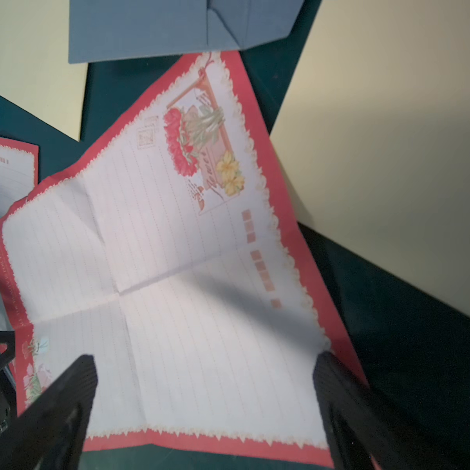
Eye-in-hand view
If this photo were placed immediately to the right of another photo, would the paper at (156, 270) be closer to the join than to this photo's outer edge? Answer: yes
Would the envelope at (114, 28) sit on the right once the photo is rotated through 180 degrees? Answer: yes
